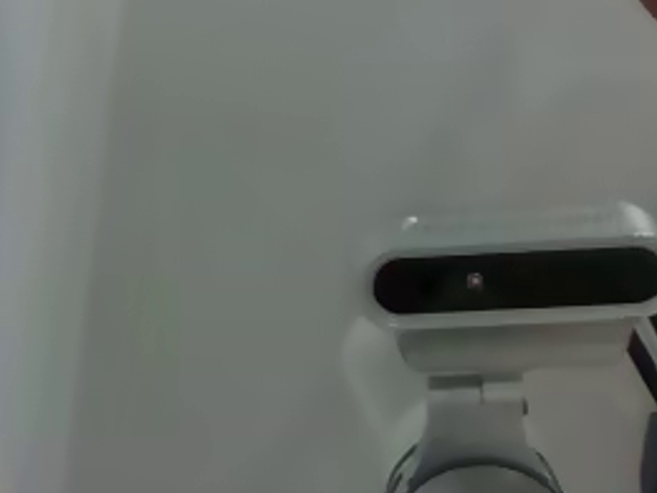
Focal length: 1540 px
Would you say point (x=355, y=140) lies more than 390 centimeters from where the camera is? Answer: No
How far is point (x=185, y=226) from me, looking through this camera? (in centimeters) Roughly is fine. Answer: 180
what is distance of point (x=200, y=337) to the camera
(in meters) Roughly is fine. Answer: 1.80
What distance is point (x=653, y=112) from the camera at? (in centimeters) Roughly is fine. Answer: 183
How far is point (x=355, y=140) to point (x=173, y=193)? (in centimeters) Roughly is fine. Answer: 22
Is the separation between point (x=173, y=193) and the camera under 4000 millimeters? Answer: Yes
